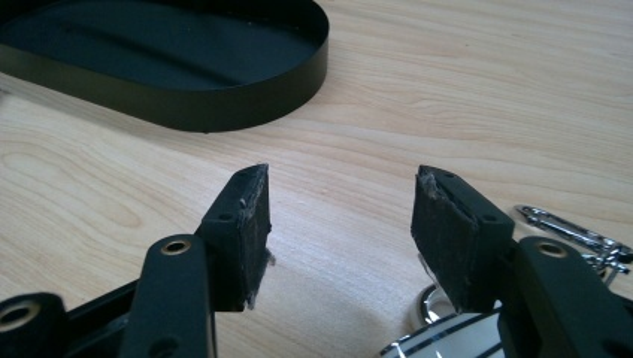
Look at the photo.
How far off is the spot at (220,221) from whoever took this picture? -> 2.8 inches
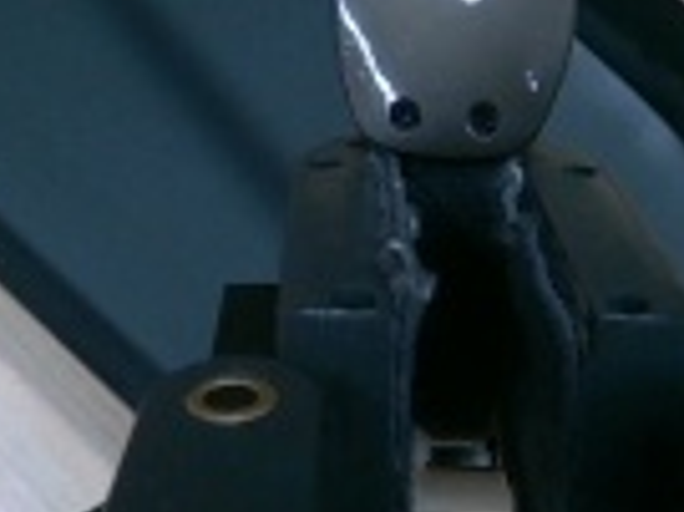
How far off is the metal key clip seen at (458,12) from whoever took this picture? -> 3.8 inches
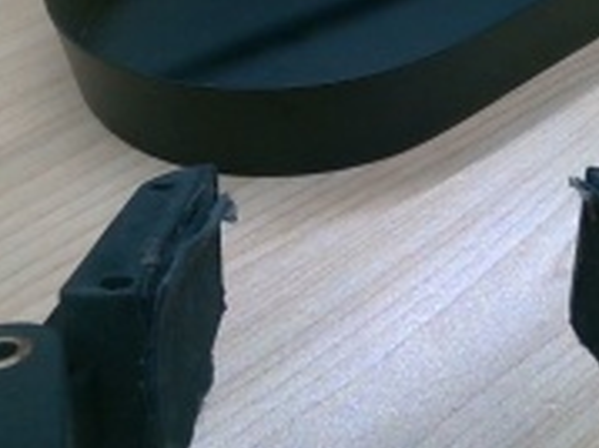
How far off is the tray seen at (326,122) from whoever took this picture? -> 7.3 inches
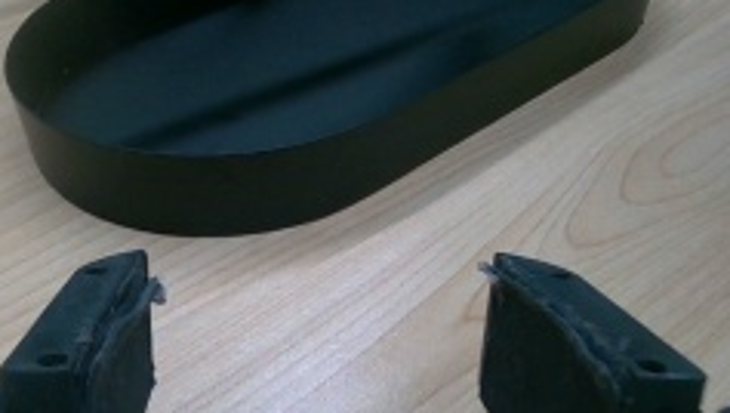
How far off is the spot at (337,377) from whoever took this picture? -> 6.5 inches
